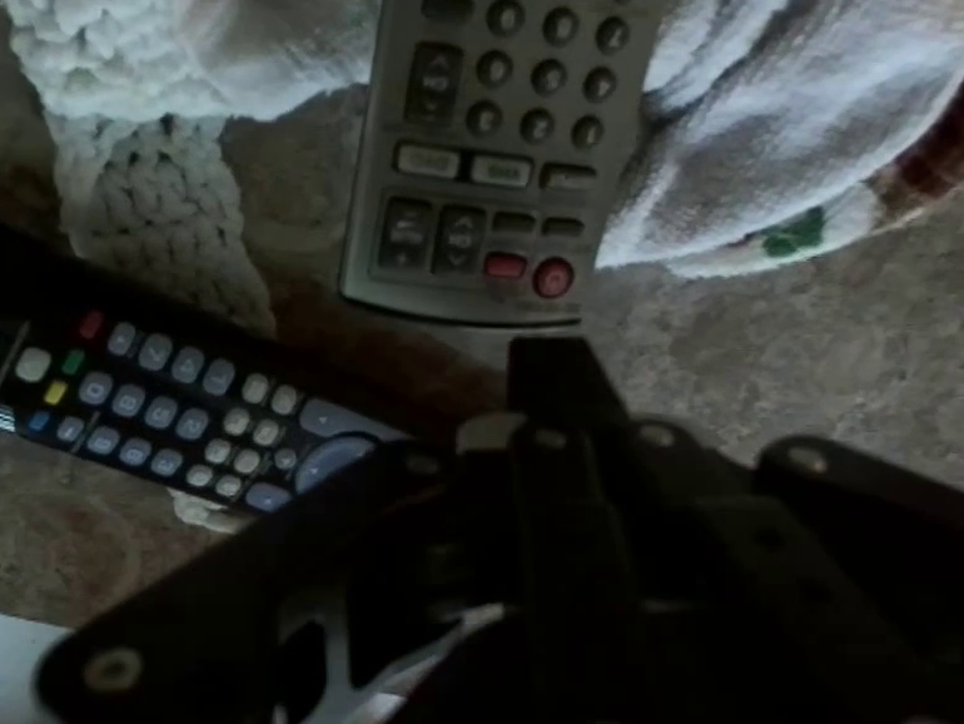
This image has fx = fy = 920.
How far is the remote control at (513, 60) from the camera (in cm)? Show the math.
True size ≈ 4.8 cm
Opposite edges: (377, 37), (641, 83)
Size in the image = √((641 - 377)² + (83 - 37)²) = 268 px
Depth = focal length · true size / size in the image = 920 · 4.8 / 268 = 16.5 cm
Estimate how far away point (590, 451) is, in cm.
12.4
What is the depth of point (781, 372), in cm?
29.0
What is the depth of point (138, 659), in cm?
8.6
